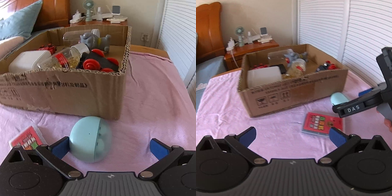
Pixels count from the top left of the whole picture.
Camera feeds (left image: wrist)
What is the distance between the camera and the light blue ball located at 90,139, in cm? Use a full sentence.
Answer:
The distance between the lens and the light blue ball located at 90,139 is 13.1 cm.
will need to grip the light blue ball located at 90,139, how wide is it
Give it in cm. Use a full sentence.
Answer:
The physical width of the light blue ball located at 90,139 comes out to 4.9 cm.
